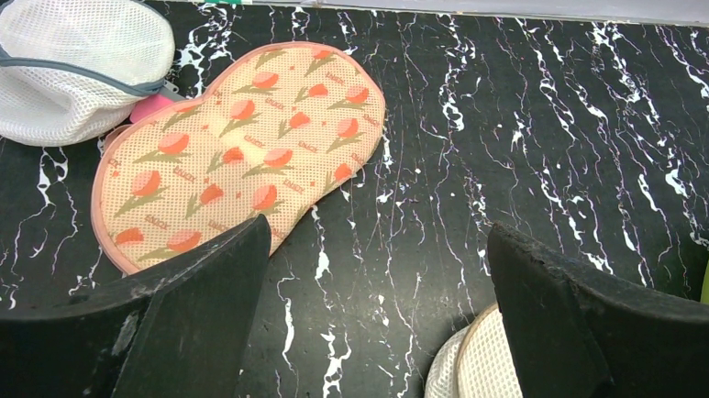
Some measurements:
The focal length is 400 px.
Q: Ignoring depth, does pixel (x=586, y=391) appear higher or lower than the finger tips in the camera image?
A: lower
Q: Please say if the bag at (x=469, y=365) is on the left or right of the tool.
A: right
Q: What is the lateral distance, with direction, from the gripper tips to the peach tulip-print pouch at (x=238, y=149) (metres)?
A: left 0.143 m
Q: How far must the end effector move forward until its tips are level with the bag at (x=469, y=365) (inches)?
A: 0.7 in
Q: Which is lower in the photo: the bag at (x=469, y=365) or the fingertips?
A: the bag at (x=469, y=365)
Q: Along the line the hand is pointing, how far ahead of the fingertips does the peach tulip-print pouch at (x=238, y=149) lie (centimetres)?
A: 19.8 cm
